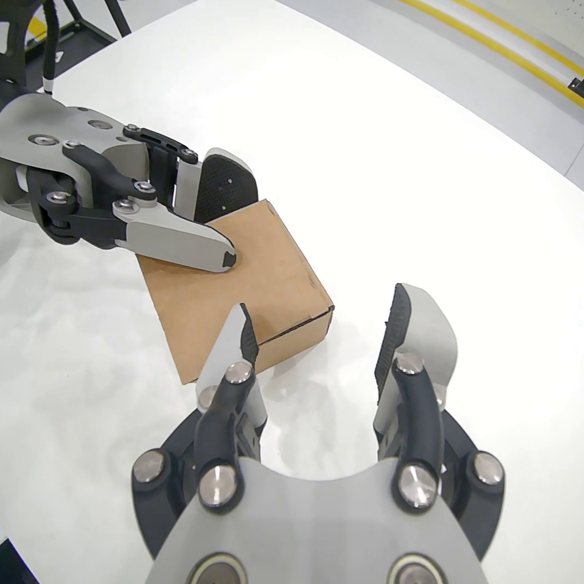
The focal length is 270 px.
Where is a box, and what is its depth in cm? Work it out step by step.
Position in the image: (290, 307)
Endpoints: (164, 330), (307, 263)
Apparent span = sqrt((307 - 164)^2 + (330 - 263)^2) = 158 px
Real span: about 8.2 cm
Depth = focal length * real span / apparent span = 270 * 8.2 / 158 = 14.0 cm
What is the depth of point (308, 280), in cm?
15.0
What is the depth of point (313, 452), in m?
0.197
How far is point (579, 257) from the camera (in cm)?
25.5
